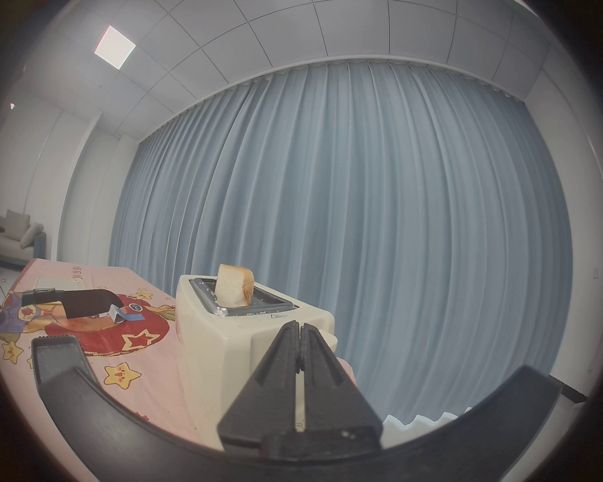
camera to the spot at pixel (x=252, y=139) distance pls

Approximately 1.119 meters.

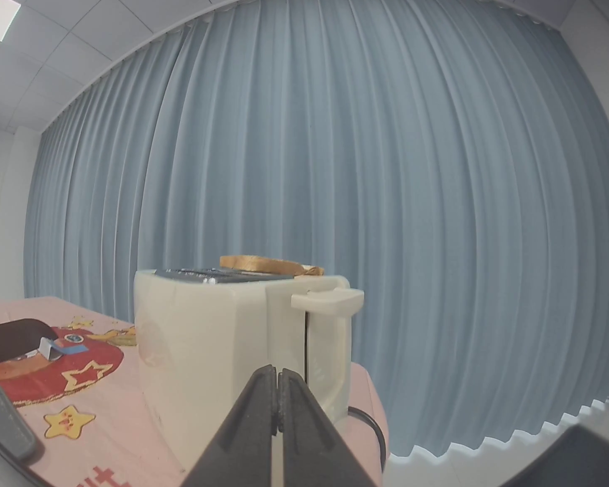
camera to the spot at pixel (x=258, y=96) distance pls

Approximately 0.945 meters.

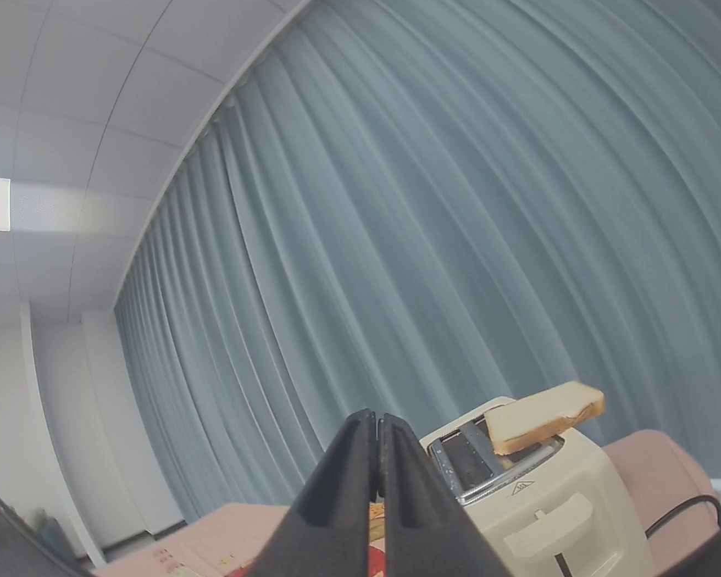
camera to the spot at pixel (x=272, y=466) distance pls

Approximately 1.425 meters.

